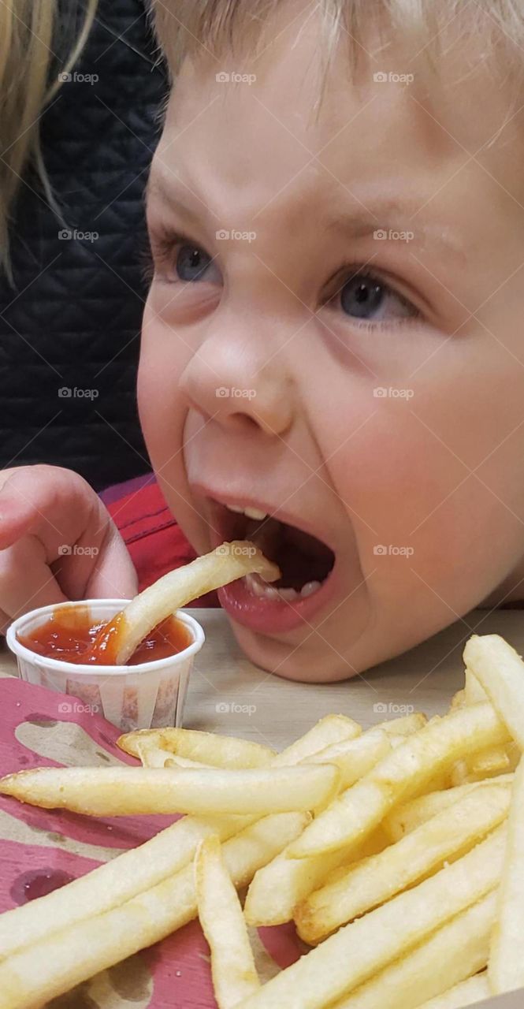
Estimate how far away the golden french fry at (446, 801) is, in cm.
16.5
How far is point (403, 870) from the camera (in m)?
0.149
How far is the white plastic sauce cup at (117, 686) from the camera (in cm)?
22.5
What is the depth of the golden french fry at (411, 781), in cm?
15.8
